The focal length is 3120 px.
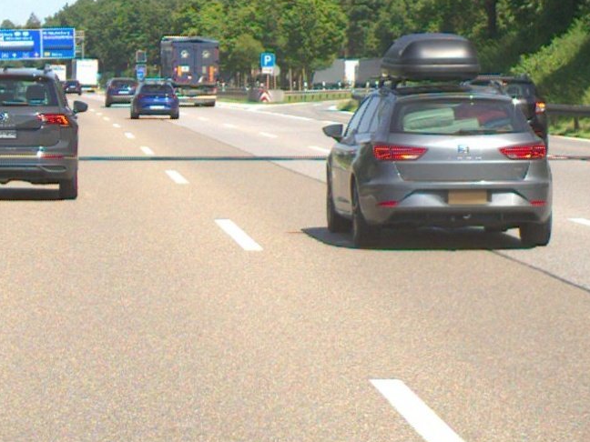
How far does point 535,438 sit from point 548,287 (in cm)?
897

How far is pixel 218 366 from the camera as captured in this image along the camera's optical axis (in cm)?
1630

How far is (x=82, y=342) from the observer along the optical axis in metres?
17.6

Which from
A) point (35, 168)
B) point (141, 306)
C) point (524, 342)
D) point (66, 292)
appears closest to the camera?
point (524, 342)

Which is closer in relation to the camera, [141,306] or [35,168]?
[141,306]

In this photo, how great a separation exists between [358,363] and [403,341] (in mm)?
1398

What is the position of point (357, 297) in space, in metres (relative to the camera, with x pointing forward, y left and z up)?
(21.08, -0.42, -0.51)

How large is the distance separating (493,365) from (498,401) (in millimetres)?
1732

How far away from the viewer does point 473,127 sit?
25.9 metres

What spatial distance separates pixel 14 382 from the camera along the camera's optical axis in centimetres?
1532

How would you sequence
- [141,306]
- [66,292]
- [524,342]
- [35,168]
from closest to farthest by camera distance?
[524,342] < [141,306] < [66,292] < [35,168]

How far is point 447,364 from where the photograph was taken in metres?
16.3

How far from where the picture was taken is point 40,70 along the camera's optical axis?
36697 millimetres

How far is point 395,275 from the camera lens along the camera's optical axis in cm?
2352

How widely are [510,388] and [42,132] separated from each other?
21656mm

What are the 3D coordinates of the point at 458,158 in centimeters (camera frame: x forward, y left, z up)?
(2576, -134, 51)

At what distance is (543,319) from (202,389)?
181 inches

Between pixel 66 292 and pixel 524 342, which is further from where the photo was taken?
pixel 66 292

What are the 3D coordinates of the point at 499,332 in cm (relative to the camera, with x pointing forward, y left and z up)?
(1843, -120, -65)

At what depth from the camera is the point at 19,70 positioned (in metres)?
36.6

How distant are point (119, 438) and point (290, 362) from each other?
3550 millimetres

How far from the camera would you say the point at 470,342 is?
1767cm
